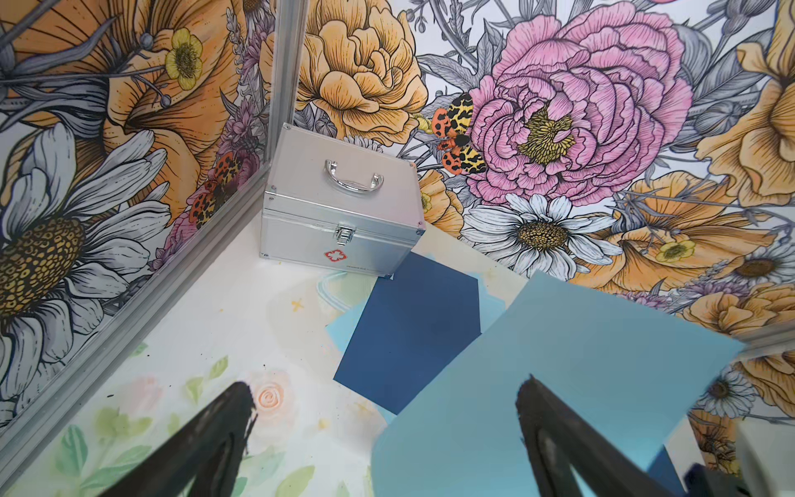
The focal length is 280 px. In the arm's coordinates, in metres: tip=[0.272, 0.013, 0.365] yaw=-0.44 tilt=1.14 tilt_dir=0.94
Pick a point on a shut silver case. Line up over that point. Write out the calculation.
Shut silver case: at (340, 216)
Where the gripper would land: (289, 443)
Offset right in the picture ≈ 0.009 m
Offset up in the picture ≈ 0.260 m
Picture right, in the arm's axes = (cos(yaw), sin(yaw)) = (cos(-0.44), sin(-0.44)) = (0.905, -0.426)
Picture up, in the arm's axes = (-sin(yaw), cos(yaw)) = (0.426, 0.905)
Move = offset right × picture right + offset up × picture up = 0.009 × (0.905, -0.426) + 0.260 × (0.426, 0.905) = (0.119, 0.231) m
Target = tip + move = (0.272, 0.013) + (0.119, 0.231) = (0.391, 0.244) m
Length of the move = √(0.119² + 0.231²) = 0.260 m
Lined up before the move (within 0.02 m)? 0.260 ≥ 0.02, so no
